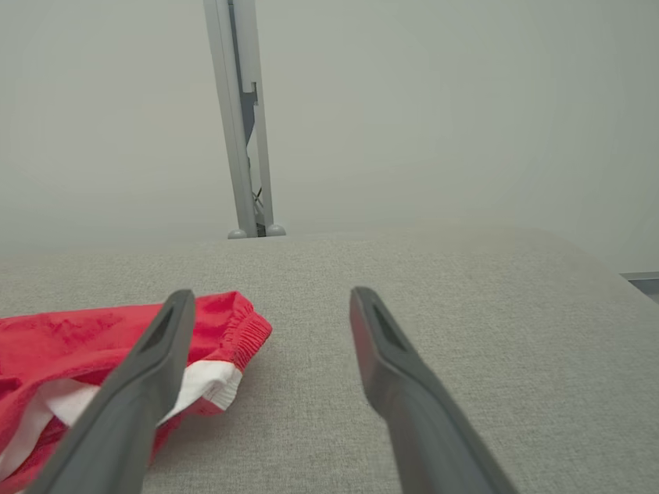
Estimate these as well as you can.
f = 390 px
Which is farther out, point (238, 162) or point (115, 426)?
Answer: Point (238, 162)
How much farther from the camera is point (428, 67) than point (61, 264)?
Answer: 26 cm
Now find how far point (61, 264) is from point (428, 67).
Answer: 60 cm
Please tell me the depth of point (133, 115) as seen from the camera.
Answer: 61 cm
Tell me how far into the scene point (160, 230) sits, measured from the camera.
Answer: 72 cm
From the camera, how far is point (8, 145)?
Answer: 60 cm
